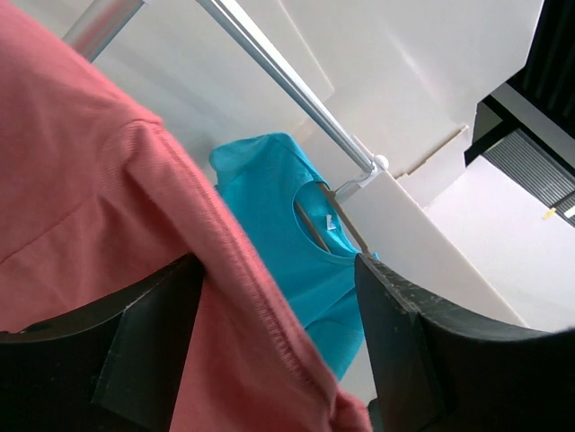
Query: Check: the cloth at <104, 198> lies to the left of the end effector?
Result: yes
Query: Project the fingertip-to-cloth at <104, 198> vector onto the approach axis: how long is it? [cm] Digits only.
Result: 1.2
